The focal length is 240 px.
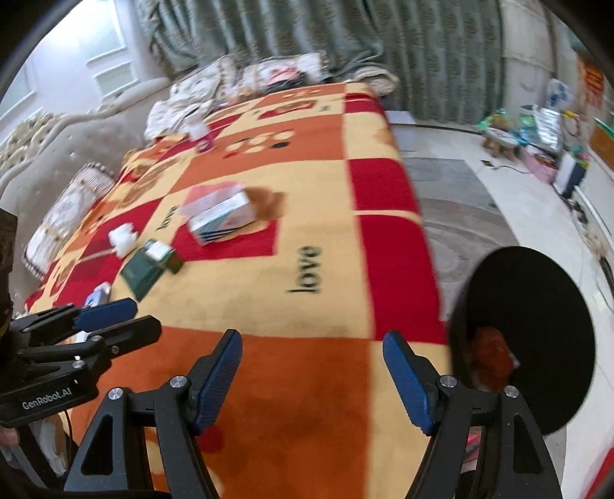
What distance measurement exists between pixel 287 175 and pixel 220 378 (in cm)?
28.8

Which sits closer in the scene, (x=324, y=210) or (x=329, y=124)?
(x=324, y=210)

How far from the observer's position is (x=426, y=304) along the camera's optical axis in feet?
0.540

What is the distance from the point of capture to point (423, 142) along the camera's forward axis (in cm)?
128.9

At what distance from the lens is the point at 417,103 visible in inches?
56.48

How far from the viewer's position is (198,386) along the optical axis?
71mm

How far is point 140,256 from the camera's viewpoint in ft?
0.862

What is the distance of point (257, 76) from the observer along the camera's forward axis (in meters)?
1.179

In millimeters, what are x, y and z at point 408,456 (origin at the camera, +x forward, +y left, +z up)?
(103, -61, -112)

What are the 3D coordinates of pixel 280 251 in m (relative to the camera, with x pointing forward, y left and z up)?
(0.224, 0.027, 0.020)

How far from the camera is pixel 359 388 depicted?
0.449 ft

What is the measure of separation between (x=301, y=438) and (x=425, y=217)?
0.944 meters

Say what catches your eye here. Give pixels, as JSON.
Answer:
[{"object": "red bag", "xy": [493, 357]}, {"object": "black bin", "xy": [545, 292]}]

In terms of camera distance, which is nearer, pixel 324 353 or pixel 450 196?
pixel 324 353

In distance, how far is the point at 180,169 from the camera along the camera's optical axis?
17.36 inches

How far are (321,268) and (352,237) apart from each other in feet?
0.145

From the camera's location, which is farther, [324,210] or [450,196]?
[450,196]

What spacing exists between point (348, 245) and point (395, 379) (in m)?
0.137
